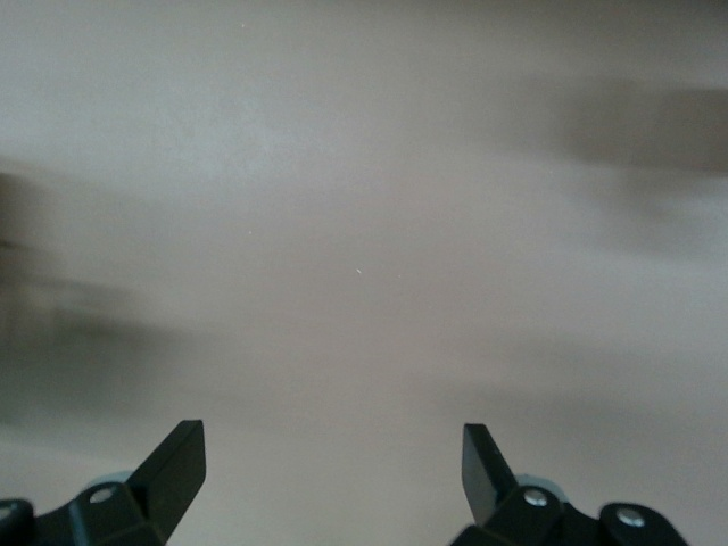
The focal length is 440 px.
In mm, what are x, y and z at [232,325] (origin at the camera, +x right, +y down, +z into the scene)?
(-181, 69, 594)

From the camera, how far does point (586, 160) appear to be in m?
0.527

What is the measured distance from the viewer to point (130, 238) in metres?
0.591

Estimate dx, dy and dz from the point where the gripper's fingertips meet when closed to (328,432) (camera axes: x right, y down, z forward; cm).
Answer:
(-4.2, 15.7, 43.9)

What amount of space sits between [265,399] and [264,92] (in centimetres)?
40.4

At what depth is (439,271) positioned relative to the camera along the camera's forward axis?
560 mm

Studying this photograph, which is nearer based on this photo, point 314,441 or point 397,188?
point 397,188

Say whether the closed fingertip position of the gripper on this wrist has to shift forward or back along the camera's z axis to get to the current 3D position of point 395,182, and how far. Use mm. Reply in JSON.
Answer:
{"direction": "forward", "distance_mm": 386}

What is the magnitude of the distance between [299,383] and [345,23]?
1.518ft

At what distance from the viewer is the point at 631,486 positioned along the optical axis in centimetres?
57.3

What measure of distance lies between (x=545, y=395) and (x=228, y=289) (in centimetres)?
43.9

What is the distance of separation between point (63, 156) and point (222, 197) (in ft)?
0.744

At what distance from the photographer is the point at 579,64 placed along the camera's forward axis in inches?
20.21

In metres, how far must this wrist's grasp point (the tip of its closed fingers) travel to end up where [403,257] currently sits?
0.410

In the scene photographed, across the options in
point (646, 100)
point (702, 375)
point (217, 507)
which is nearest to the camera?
point (646, 100)

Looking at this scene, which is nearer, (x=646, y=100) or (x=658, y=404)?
(x=646, y=100)

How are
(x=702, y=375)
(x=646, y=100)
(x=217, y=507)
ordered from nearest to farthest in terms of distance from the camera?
(x=646, y=100), (x=702, y=375), (x=217, y=507)

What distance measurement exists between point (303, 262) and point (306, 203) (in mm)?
76

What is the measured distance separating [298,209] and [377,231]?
4.11 inches

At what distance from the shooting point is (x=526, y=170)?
1.753 ft

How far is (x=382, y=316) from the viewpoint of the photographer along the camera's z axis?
574 millimetres

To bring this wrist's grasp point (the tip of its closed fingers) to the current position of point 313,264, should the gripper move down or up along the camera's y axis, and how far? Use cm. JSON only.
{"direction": "up", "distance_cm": 7.3}

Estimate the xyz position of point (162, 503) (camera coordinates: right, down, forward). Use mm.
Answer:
(-56, 63, 119)

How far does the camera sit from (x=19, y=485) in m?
0.657

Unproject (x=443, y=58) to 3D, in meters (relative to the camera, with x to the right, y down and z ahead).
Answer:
(0.091, -0.260, 0.526)

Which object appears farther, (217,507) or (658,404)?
(217,507)

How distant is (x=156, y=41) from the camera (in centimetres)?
55.3
